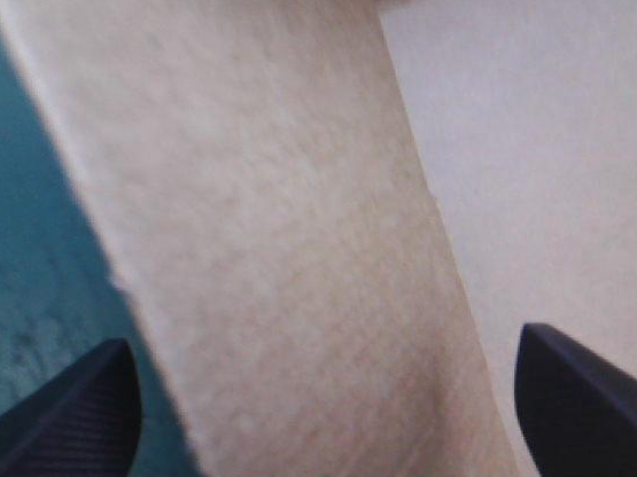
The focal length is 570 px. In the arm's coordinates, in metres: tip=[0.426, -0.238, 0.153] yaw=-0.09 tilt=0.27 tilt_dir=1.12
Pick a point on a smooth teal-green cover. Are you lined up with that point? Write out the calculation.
Smooth teal-green cover: at (38, 300)
Where the gripper would land: (303, 291)
Offset right in the image ~ -0.087 m
Offset up in the image ~ 0.001 m
Image right, in the arm's axes = (cos(yaw), sin(yaw)) = (cos(-0.09), sin(-0.09)) = (0.996, -0.090)
Image up, in the arm's axes = (-sin(yaw), cos(yaw)) = (0.090, 0.996)
Move = offset right * image right + offset up * image up = -0.087 * (0.996, -0.090) + 0.001 * (0.090, 0.996) = (-0.087, 0.009) m
Target = tip + move = (0.426, -0.238) + (-0.087, 0.009) = (0.339, -0.229) m
Length of the move = sqrt((-0.087)**2 + 0.009**2) = 0.087 m
Lined up (within 0.02 m)? 0.087 >= 0.02, so no
